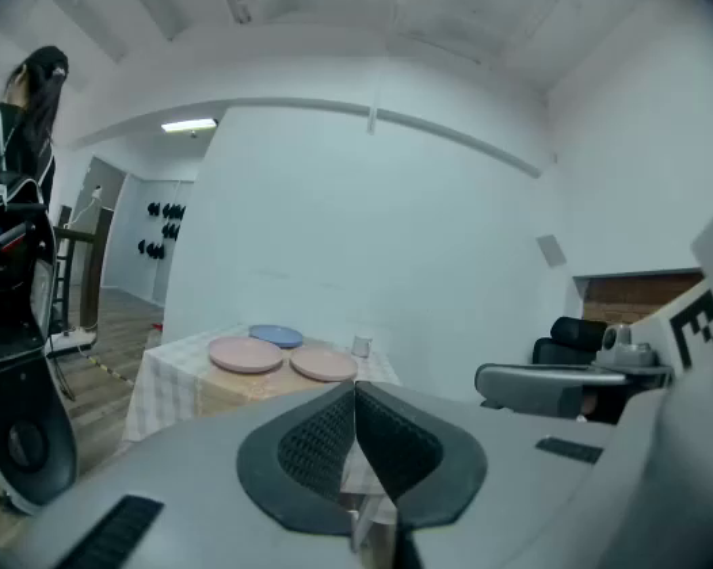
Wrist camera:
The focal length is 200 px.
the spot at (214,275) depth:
1000 mm
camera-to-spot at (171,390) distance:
418 mm
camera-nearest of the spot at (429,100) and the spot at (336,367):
The spot at (336,367)
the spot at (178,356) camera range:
460 mm
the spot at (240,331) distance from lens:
852 mm
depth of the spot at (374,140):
1064 mm
